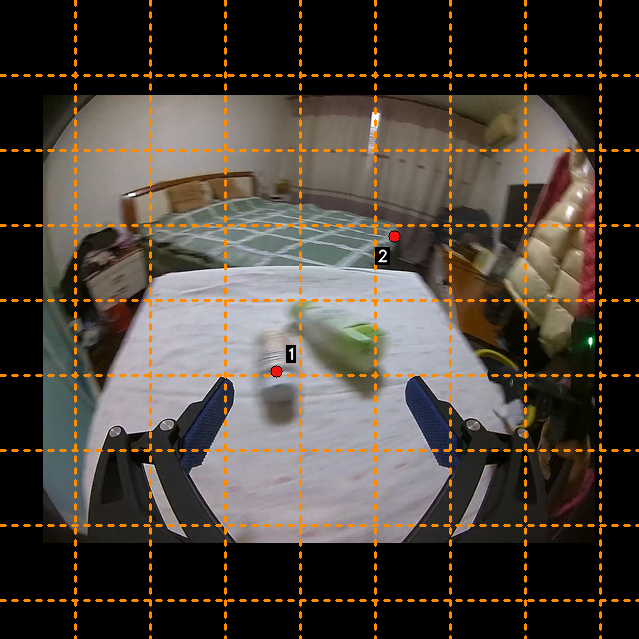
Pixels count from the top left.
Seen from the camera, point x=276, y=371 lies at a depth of 0.22 metres.
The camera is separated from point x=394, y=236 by 1.69 metres.
